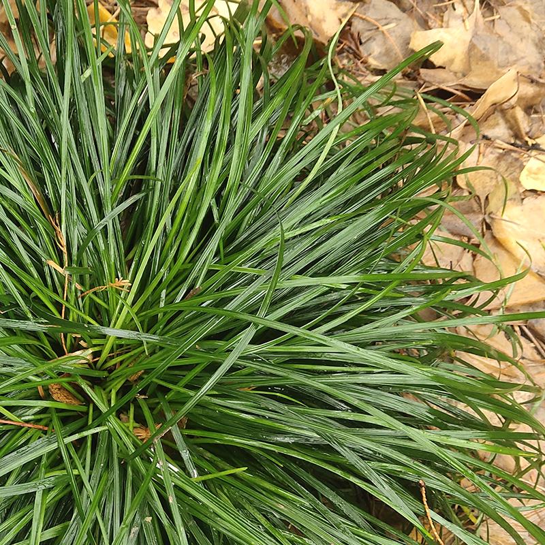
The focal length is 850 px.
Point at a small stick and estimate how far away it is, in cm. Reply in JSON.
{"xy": [382, 31], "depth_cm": 68.3}
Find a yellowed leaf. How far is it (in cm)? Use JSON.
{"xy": [497, 94], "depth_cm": 67.1}
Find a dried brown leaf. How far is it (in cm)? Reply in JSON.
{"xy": [63, 394], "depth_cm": 51.1}
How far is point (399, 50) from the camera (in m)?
0.684
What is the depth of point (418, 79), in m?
0.681
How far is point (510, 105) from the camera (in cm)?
68.5
